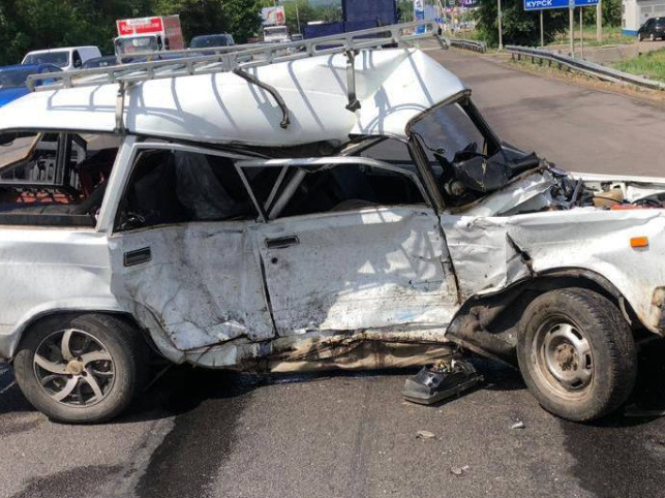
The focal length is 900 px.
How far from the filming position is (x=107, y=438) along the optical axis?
5.34m

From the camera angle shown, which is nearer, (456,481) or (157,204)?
(456,481)

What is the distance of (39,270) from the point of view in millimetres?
5304

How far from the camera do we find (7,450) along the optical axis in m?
5.34

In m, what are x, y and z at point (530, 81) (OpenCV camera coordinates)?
(6.39, -5.44, 28.68)

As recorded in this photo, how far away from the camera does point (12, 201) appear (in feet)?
19.6

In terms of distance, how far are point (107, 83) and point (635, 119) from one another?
44.6ft

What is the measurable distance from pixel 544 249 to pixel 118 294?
2406mm

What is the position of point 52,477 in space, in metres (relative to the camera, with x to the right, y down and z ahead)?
(-1.46, 1.20, 4.93)

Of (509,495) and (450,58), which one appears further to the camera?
(450,58)

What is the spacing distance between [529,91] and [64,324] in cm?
2167

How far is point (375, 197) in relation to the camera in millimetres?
5499

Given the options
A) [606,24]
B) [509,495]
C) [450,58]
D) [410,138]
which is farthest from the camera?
[606,24]

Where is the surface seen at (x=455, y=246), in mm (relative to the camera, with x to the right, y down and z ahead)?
(700, -14, 5080)

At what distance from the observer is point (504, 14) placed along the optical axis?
58560 millimetres

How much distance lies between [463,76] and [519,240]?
2997 centimetres

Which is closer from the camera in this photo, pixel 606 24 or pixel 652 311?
pixel 652 311

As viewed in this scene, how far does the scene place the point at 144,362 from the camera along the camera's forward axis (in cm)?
540

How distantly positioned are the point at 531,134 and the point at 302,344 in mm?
12013

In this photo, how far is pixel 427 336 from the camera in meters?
5.25

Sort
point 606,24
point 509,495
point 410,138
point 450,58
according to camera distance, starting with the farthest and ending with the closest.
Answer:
1. point 606,24
2. point 450,58
3. point 410,138
4. point 509,495

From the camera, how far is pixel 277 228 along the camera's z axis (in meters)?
5.32

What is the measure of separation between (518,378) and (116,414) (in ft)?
7.92
